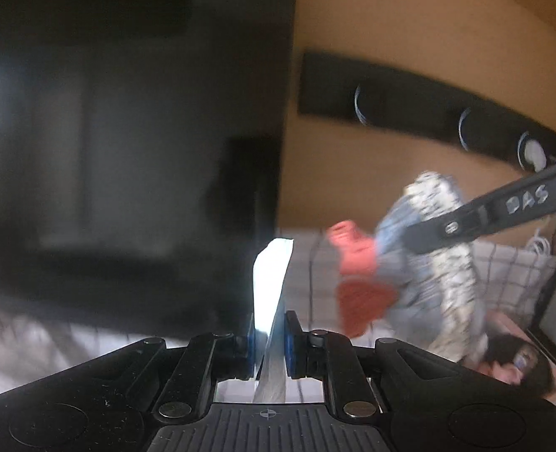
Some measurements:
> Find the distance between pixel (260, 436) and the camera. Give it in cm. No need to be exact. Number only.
5
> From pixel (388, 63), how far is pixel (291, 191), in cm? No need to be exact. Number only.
21
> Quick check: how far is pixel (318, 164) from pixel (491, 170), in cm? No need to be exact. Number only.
29
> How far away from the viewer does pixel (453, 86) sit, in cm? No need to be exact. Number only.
35
